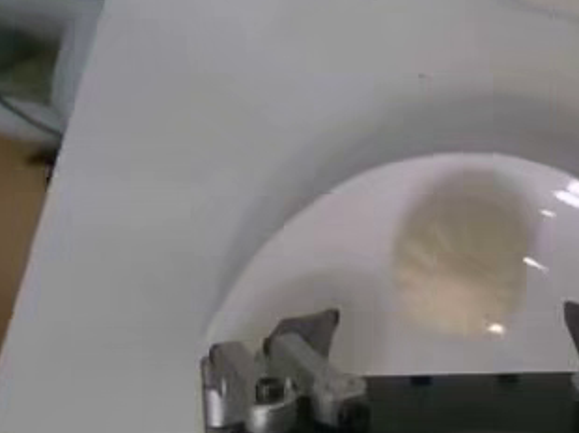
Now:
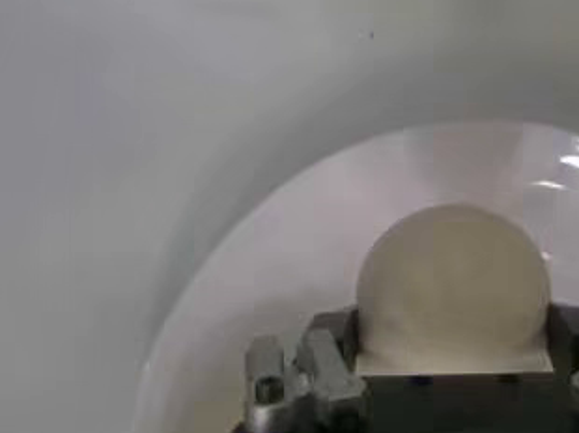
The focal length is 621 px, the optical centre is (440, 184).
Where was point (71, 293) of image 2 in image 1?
[161, 249]
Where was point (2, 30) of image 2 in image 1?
[130, 37]
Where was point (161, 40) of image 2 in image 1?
[253, 59]
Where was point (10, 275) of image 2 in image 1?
[115, 229]
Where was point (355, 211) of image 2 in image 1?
[390, 213]
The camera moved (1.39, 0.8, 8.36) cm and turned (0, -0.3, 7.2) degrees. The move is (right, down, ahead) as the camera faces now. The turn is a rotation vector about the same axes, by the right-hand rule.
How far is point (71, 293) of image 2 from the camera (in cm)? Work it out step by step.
In image 1: (161, 249)
Lens distortion: small
With the camera's turn undone = (161, 249) rotated by (0, 0.3, -7.2) degrees = (175, 283)
Shift in x = 175 - 71 = 104 px
Pixels from centre = 175 - 440 = -265 px
Depth = (focal length * move right - pixels from centre * move ahead) / shift = (621 * 1.39 - (-265) * 8.36) / 104 = (863.19 - (-2215.4)) / 104 = 3078.59 / 104 = 29.6 cm
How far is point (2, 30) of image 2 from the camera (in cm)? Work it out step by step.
In image 1: (130, 37)
Lens distortion: small
With the camera's turn undone = (130, 37) rotated by (0, 0.3, -7.2) degrees = (118, 77)
Shift in x = 118 - 2 = 116 px
Pixels from centre = 118 - 440 = -322 px
Depth = (focal length * move right - pixels from centre * move ahead) / shift = (621 * 1.39 - (-322) * 8.36) / 116 = (863.19 - (-2691.92)) / 116 = 3555.11 / 116 = 30.6 cm
